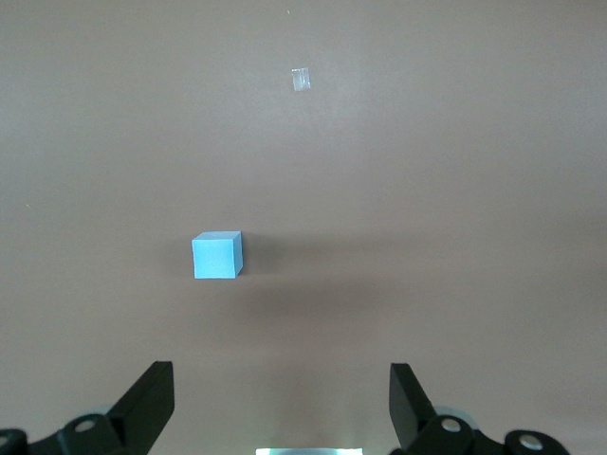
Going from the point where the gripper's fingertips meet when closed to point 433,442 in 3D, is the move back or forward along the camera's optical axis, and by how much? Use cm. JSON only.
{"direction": "back", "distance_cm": 6.6}

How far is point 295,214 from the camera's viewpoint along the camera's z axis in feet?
1.907

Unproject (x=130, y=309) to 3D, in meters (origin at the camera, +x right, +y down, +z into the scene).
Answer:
(-0.297, 0.132, 0.617)

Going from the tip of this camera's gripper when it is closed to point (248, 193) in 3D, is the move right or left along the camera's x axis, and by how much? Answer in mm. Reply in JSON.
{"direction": "left", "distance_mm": 79}

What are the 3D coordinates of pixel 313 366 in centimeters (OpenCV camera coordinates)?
(1.2, 23.4, 63.7)

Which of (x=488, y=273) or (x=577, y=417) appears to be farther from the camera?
(x=577, y=417)

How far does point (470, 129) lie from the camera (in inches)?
21.72

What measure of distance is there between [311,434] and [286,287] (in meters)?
0.288

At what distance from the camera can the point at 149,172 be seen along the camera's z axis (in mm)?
568

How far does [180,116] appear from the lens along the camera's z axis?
0.550m

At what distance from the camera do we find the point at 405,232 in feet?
1.922

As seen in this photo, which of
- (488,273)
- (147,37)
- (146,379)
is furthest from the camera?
(488,273)

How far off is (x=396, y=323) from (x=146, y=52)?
57.4cm

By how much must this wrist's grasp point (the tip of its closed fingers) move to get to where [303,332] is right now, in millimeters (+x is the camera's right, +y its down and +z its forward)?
(6, 109, 460)

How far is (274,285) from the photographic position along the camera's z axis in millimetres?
607

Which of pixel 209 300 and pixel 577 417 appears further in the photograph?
pixel 577 417

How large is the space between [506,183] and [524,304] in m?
0.209

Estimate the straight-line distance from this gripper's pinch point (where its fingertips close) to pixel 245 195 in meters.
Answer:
0.436

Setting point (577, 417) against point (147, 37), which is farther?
point (577, 417)

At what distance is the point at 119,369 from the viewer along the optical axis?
64.1 centimetres

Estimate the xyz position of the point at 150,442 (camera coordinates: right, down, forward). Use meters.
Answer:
(-0.055, 0.074, 0.128)

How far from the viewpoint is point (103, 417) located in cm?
10.6

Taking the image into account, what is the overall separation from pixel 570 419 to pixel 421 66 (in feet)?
2.190

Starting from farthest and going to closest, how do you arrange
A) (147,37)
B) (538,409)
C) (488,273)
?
(538,409), (488,273), (147,37)

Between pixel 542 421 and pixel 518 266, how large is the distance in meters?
0.303

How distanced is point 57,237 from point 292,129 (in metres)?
0.418

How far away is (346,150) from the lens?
0.560 m
